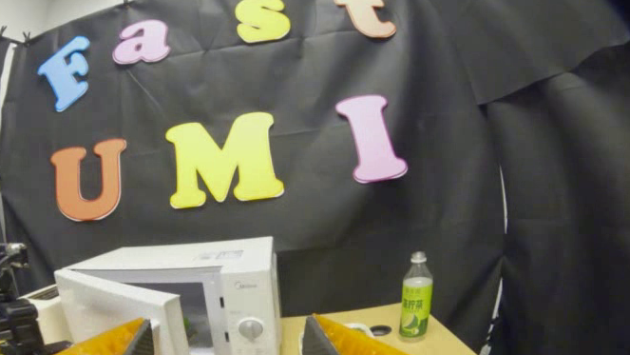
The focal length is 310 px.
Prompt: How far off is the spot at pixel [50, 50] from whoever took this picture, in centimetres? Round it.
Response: 83 centimetres

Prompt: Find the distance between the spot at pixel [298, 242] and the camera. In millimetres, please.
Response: 877 millimetres

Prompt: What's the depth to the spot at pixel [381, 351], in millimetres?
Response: 105 millimetres

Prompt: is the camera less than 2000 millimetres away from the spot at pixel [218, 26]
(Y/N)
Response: Y

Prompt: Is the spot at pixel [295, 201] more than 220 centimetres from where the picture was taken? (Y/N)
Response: N

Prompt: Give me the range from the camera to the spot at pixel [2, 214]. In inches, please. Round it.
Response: 27 inches

